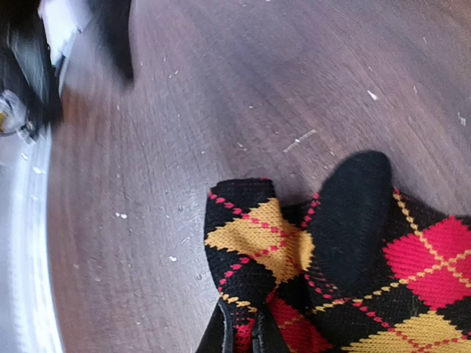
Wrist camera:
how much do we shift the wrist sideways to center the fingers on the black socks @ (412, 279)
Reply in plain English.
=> 6.2 cm right.
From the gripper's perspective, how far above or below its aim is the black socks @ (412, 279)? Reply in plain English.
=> Roughly 2.3 cm up.
